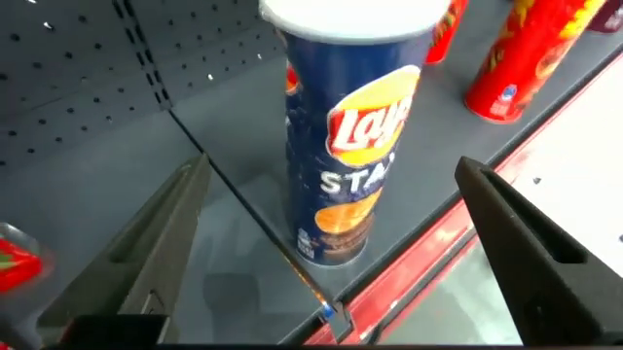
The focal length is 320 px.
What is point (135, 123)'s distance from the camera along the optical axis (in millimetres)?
356

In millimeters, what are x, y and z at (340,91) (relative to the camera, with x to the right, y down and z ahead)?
(11, -35, 124)

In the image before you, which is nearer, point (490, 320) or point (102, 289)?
point (102, 289)

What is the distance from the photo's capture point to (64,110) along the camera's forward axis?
31.0 centimetres

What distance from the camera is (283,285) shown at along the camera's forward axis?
10.11 inches

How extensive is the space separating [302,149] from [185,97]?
27.1 centimetres

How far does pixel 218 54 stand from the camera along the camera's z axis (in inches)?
14.77

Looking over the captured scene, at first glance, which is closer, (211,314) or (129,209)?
(211,314)

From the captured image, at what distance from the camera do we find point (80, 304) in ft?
0.225

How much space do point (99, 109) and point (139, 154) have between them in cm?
6.2

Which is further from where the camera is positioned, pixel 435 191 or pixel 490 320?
pixel 490 320

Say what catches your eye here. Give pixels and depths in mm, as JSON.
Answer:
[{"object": "blue can", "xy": [350, 147], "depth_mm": 147}]

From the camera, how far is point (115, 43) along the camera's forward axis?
0.304 m

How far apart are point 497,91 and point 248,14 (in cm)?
29.7

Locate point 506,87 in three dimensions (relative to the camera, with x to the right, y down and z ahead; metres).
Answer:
(0.208, -0.100, 0.337)

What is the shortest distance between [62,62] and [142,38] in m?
0.073

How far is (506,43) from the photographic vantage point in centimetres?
31.6

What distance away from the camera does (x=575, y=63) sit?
0.452 metres
